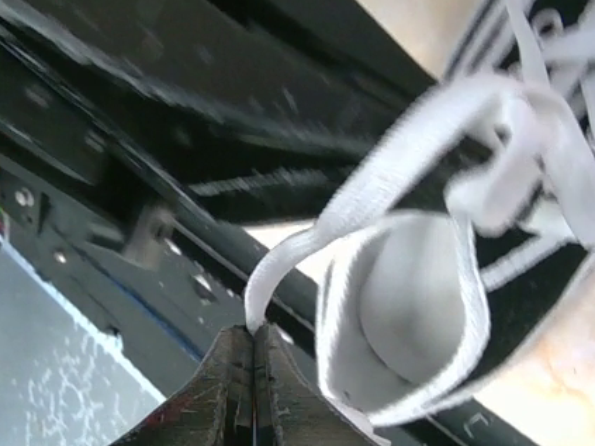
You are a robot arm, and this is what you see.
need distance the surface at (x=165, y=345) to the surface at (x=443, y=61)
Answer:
roughly 10.4 in
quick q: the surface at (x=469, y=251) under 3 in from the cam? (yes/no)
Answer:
no
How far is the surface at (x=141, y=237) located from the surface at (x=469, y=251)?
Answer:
roughly 3.7 in
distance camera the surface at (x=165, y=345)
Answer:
roughly 16.2 in
